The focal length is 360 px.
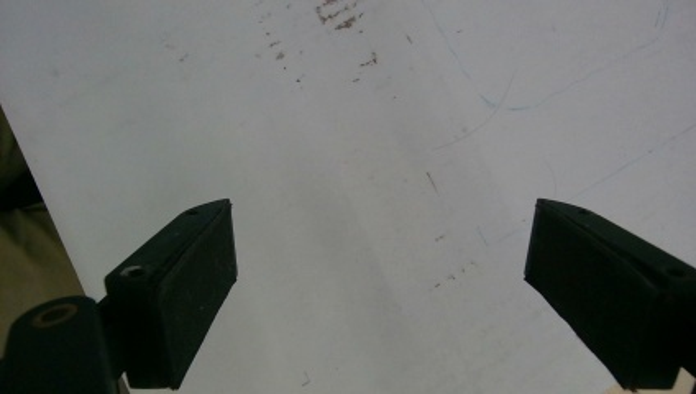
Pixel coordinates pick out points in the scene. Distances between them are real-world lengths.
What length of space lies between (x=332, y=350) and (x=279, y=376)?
1.45 inches

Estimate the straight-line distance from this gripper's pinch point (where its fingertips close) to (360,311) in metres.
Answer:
0.140

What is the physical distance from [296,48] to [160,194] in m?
0.138

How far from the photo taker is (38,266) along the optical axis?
33.6cm

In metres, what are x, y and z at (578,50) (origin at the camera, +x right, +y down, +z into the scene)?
(0.174, -0.111, 0.267)

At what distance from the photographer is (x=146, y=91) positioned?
0.246 m

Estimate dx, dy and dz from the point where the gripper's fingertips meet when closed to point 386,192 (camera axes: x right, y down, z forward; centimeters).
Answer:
(1.8, -0.9, 13.3)

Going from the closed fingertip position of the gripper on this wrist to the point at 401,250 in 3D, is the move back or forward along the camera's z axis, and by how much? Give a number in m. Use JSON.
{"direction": "forward", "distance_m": 0.128}

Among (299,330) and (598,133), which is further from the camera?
(598,133)

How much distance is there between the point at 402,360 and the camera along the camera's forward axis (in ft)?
0.759

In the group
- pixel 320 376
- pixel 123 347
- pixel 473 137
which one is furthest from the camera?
pixel 473 137

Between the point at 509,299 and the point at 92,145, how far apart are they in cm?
30.0

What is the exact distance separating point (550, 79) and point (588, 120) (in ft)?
0.134

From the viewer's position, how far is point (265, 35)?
25.5 cm

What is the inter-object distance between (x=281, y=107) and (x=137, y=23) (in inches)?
4.72

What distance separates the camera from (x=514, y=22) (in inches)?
10.53

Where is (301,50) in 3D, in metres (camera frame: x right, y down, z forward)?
(-0.033, -0.105, 0.255)

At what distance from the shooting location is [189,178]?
0.786 feet

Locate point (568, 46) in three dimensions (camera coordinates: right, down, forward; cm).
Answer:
(16.7, -11.3, 26.7)

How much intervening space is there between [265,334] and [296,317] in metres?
0.022

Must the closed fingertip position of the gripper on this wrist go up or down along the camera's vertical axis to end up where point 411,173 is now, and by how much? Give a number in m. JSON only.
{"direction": "up", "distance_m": 0.023}

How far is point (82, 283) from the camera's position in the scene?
22.8 centimetres

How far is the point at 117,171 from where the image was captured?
0.780ft

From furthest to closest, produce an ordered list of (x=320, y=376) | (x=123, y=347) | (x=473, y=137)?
(x=473, y=137), (x=320, y=376), (x=123, y=347)

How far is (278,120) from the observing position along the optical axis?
24.8cm

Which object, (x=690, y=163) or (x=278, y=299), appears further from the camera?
(x=690, y=163)
